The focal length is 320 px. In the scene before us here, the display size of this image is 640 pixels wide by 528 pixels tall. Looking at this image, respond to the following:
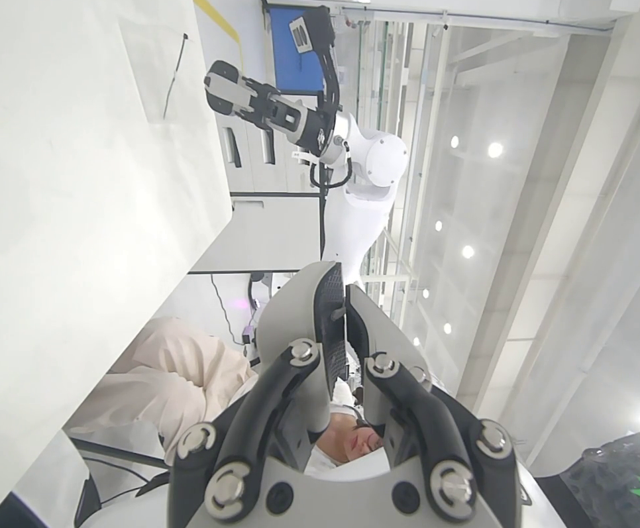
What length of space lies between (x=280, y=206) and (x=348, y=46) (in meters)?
3.936

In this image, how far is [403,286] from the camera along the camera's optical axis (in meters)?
5.116

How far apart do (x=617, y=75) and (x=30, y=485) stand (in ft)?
11.392

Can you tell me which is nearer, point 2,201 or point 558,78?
point 2,201

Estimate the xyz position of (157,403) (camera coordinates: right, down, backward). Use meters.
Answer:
(-0.441, 0.380, -0.820)

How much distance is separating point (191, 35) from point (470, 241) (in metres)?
3.871

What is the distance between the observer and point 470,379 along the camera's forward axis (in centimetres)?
398.3

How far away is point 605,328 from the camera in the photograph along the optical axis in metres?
2.309

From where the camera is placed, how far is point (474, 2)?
2.668 meters

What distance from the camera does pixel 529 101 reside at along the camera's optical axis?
283.1 cm

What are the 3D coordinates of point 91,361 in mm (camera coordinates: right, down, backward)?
(-194, 83, -262)

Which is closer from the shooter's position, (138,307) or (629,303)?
(138,307)

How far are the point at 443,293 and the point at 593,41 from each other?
3.088 m

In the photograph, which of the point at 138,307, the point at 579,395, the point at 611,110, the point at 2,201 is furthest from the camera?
the point at 579,395

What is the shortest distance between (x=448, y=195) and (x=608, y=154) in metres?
1.949

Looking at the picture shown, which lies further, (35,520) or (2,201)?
(35,520)

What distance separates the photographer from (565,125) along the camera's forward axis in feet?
8.344

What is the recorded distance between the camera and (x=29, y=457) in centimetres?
19.5

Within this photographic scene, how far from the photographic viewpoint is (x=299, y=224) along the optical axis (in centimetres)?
130.6

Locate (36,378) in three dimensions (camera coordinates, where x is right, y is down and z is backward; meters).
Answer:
(-0.195, 0.079, -0.210)

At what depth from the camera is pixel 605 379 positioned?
7.503ft

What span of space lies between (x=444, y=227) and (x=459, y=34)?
2.271m

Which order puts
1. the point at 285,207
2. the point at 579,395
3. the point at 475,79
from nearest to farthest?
the point at 285,207, the point at 579,395, the point at 475,79
